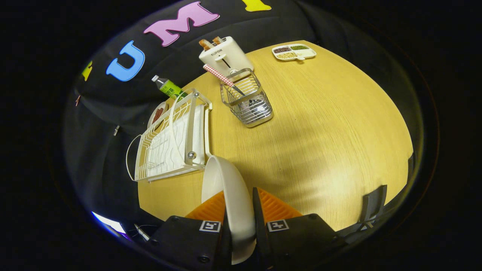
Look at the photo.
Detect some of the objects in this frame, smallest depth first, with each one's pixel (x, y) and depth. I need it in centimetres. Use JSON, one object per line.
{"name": "metal wire basket", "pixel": [254, 108], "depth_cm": 22.2}
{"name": "white toaster", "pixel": [227, 57], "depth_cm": 27.2}
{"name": "white dish rack", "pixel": [199, 145], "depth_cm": 30.5}
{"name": "green label bottle", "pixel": [166, 86], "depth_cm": 38.1}

